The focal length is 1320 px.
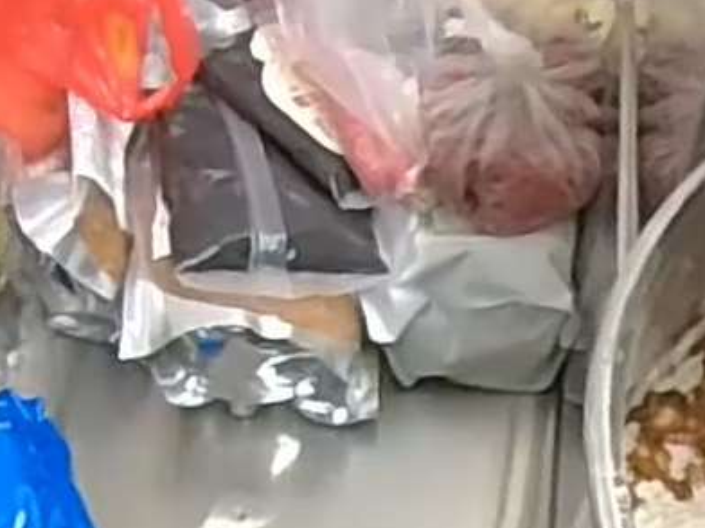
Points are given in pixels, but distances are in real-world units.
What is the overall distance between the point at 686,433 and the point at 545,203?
0.227 metres

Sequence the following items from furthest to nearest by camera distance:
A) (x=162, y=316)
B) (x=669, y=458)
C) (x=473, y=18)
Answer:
(x=473, y=18)
(x=162, y=316)
(x=669, y=458)

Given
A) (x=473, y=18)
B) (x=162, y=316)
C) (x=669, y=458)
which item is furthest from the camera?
(x=473, y=18)

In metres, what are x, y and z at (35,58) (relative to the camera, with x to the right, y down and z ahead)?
(-0.164, -0.106, 0.682)

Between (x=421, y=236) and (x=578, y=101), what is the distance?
0.117m

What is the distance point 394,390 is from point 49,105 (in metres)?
0.245

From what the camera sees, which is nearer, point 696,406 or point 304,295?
point 696,406

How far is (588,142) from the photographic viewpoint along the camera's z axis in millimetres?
695

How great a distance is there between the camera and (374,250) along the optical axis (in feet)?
2.263

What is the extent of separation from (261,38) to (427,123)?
11.9 centimetres

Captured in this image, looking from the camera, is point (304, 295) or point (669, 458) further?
point (304, 295)

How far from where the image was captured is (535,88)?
2.306 feet

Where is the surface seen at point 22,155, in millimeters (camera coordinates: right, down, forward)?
(-178, -59, 710)

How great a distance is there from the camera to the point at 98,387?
0.742 meters

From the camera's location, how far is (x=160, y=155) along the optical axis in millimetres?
700

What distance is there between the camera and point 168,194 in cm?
68.4

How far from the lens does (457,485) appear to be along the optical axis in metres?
0.675

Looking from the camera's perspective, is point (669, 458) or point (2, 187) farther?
point (2, 187)

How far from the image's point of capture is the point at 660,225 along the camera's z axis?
0.378 metres

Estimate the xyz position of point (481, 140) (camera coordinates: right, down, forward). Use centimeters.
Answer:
(6.5, -6.2, 67.1)

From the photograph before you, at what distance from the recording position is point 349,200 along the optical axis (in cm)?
69.0

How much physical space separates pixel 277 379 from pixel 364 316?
0.055 metres

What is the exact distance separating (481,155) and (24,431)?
0.875ft
